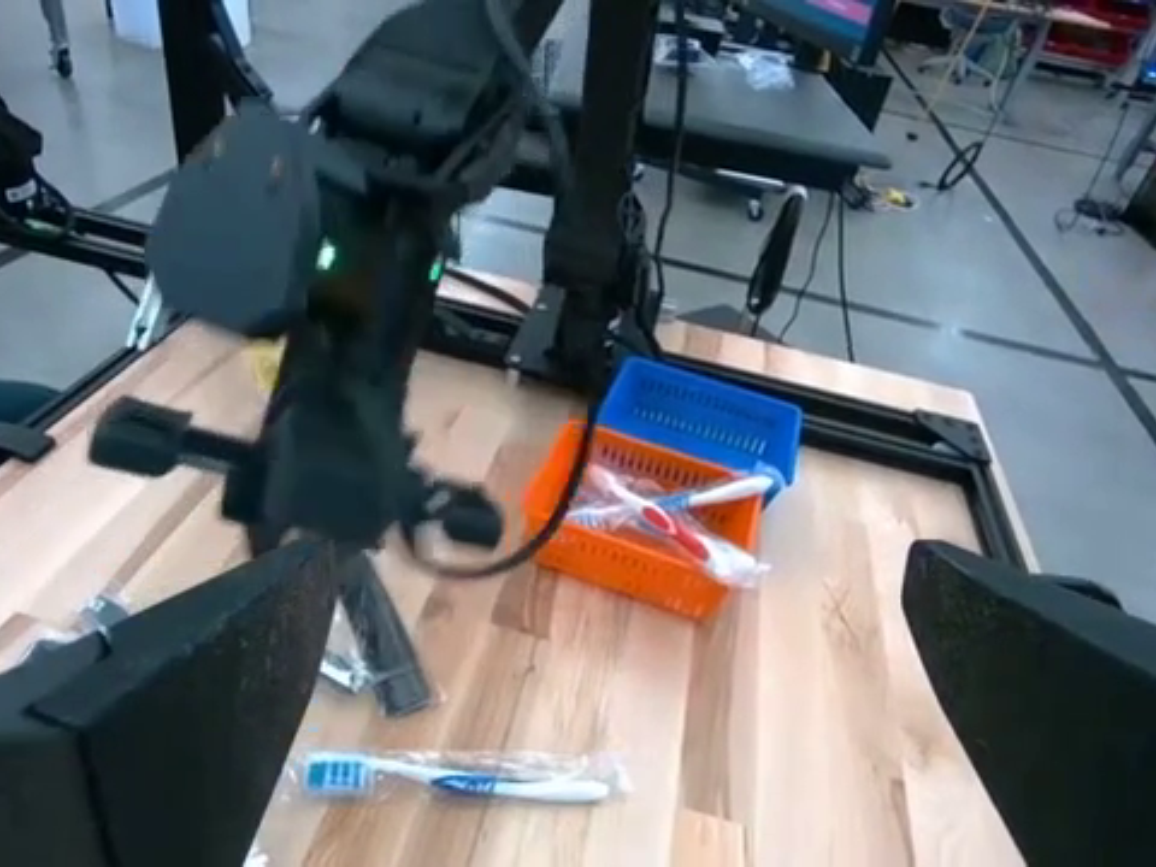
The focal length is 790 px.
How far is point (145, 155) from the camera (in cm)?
302.4
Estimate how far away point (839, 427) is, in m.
0.717
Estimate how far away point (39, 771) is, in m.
0.054
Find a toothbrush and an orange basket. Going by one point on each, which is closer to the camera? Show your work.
Toothbrush: pixel (338, 771), depth ≈ 40.3 cm
Orange basket: pixel (622, 562), depth ≈ 51.4 cm
Compare the depths: 40.3 < 51.4
Closer: toothbrush
